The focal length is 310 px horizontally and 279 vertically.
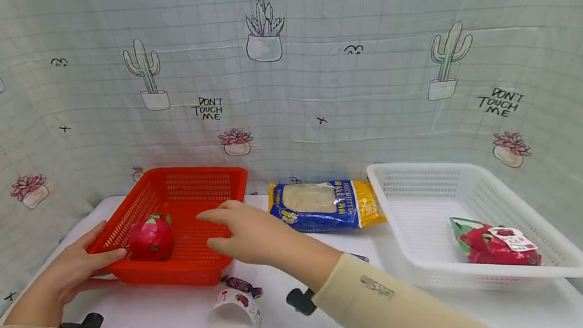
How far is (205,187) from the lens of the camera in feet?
2.546

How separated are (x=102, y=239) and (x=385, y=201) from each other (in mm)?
566

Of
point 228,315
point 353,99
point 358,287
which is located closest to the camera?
point 358,287

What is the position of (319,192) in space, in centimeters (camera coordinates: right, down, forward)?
(6.4, 7.6, 76.9)

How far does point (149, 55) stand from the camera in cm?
58.0

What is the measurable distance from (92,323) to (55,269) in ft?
0.354

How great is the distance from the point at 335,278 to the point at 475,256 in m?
0.366

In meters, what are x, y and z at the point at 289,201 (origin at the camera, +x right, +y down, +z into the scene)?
(-0.007, 0.101, 0.751)

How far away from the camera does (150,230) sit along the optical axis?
56.5cm

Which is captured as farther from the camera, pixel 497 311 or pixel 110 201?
pixel 110 201

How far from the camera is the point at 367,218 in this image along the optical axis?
2.263 ft

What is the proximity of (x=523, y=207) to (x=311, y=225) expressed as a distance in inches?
16.15

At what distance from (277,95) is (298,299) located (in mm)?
458

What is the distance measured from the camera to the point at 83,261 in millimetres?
438

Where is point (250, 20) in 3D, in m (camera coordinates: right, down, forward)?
(-0.079, -0.309, 0.588)

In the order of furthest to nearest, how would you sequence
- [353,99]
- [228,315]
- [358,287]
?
1. [353,99]
2. [228,315]
3. [358,287]

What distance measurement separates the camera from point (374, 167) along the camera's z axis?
0.795m

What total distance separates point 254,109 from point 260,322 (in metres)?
0.472

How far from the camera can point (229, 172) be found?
759mm

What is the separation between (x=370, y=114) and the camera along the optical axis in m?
0.708

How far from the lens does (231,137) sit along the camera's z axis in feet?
2.388

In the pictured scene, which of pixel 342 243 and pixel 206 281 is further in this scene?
pixel 342 243
